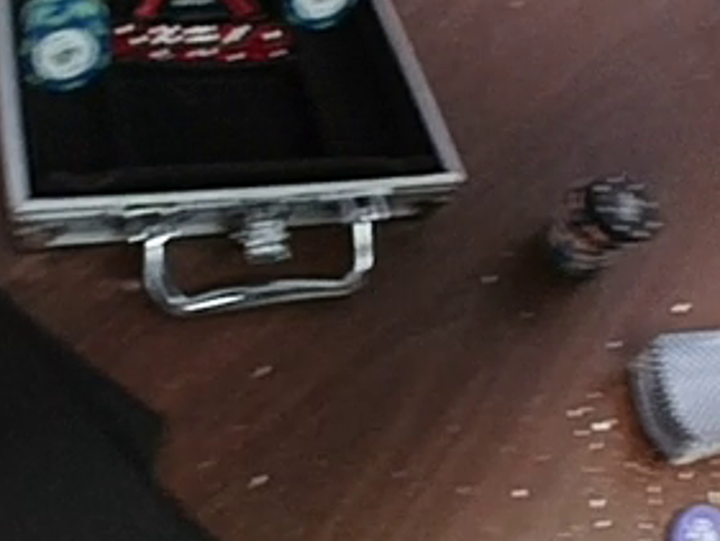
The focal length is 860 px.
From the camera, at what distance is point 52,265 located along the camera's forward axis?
343 mm

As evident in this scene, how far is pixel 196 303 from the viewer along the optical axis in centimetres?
35.0

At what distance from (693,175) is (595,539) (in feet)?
0.87

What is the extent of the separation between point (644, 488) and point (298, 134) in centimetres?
23.9

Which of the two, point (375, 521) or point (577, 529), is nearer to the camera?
point (375, 521)

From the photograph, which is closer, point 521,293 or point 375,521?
point 375,521

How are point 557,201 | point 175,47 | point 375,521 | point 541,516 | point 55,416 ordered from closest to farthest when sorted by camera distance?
point 55,416 < point 375,521 < point 541,516 < point 175,47 < point 557,201

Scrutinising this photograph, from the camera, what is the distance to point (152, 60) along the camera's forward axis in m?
0.40

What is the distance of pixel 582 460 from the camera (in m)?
0.39

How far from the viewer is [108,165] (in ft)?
1.16

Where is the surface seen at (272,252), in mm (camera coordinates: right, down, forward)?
(-37, -7, 361)

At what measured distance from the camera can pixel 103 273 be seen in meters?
0.35

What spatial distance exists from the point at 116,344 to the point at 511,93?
0.935ft

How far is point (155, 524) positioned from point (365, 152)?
0.20 m

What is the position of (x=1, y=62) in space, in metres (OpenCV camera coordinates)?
(-0.156, -0.088, 0.344)

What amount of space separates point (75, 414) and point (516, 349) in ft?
0.68

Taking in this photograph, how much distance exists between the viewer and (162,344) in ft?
1.13

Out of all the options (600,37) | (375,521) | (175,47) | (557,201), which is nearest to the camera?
(375,521)

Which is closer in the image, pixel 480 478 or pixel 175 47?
pixel 480 478

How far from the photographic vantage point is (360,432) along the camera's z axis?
0.36 meters

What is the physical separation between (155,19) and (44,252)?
14.1 centimetres

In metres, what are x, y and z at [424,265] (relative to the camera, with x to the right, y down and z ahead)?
(0.031, -0.002, 0.413)

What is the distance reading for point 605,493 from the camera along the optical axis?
1.255ft
